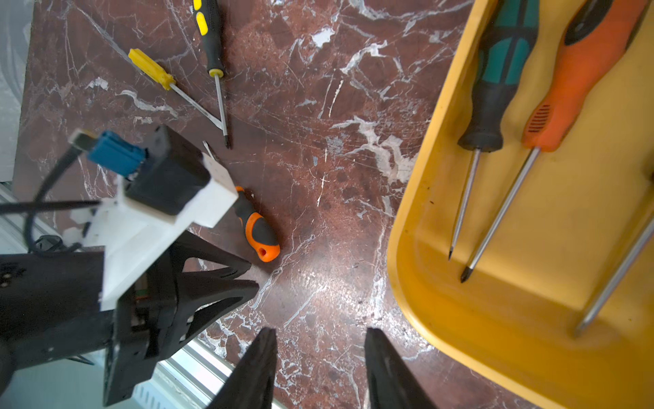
How far is the green-black screwdriver at pixel (x=495, y=71) away from point (x=466, y=313) in inches?
5.9 inches
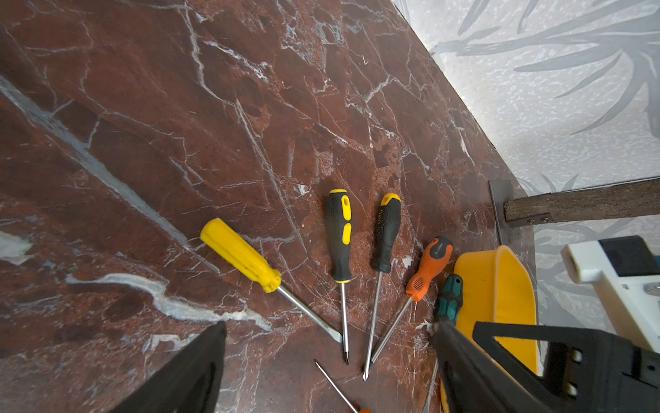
How far is point (x=314, y=336) away from the yellow-handled screwdriver at pixel (x=240, y=256) in inches?
4.0 inches
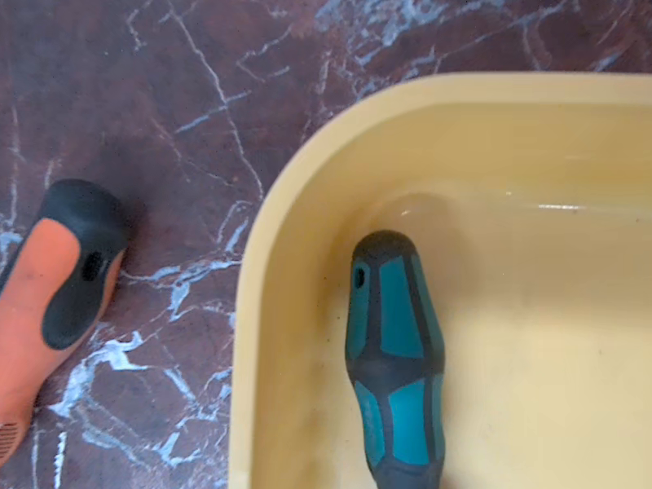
How far is point (x=61, y=466) away from the teal-and-black screwdriver at pixel (x=396, y=397) in inches?
5.2 inches
